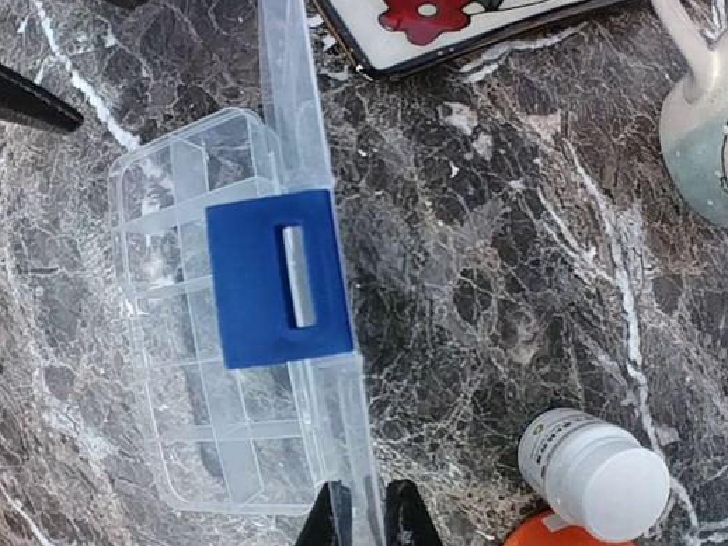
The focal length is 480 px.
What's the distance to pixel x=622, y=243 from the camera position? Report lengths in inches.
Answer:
About 6.8 inches.
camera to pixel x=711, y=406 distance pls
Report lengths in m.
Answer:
Maybe 0.164 meters.
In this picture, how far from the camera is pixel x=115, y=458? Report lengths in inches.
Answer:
About 6.8 inches.
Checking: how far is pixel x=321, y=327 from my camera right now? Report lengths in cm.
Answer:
Looks like 6.9 centimeters.
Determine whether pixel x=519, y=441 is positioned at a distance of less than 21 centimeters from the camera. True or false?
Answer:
True.
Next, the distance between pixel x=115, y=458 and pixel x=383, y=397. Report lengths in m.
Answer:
They're about 0.114 meters apart.
